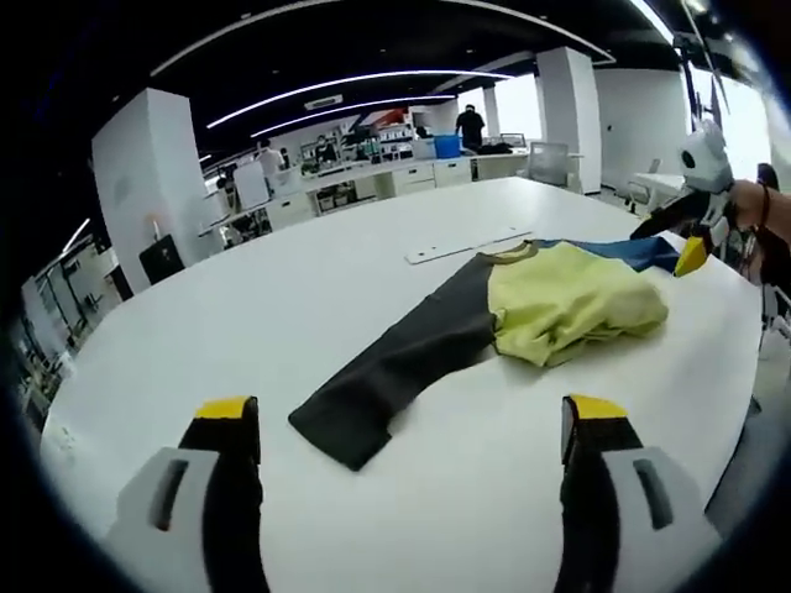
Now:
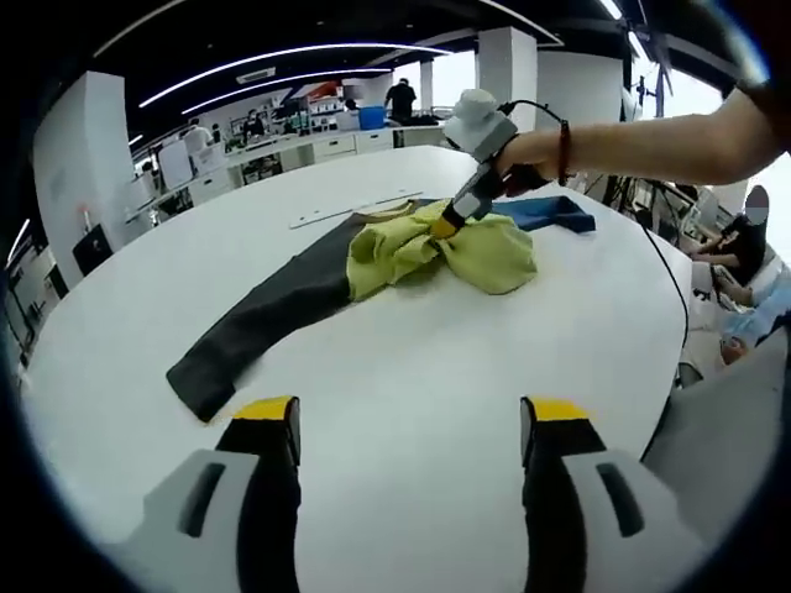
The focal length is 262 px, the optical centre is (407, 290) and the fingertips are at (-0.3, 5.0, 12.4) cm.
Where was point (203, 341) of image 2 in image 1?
[341, 384]
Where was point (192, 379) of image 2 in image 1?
[333, 425]
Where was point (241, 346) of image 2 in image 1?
[392, 391]
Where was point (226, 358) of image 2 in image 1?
[380, 404]
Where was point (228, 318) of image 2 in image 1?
[372, 360]
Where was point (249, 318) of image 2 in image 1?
[396, 362]
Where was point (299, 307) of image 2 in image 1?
[447, 352]
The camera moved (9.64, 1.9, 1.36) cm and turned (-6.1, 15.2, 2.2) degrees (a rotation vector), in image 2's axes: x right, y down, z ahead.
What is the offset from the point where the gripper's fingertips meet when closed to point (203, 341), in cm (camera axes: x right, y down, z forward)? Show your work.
Same point in image 1: (341, 384)
Lens distortion: too large to triangulate
Depth by eye ~ 21.6 cm
Right of the camera ~ -22.2 cm
Down from the camera ~ 5.5 cm
Offset = (right, down, depth) - fingertips = (-22.2, 5.5, 21.6) - (-0.3, 5.0, 12.4) = (-21.9, 0.5, 9.2) cm
Would closing now pinch that exact spot? no
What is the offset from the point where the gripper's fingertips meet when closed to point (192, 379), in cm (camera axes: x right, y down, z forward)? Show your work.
Same point in image 1: (333, 425)
Lens distortion: too large to triangulate
Depth by eye ~ 19.1 cm
Right of the camera ~ -22.5 cm
Down from the camera ~ 9.3 cm
Offset = (right, down, depth) - fingertips = (-22.5, 9.3, 19.1) - (-0.3, 5.0, 12.4) = (-22.2, 4.3, 6.7) cm
Would closing now pinch that exact spot? no
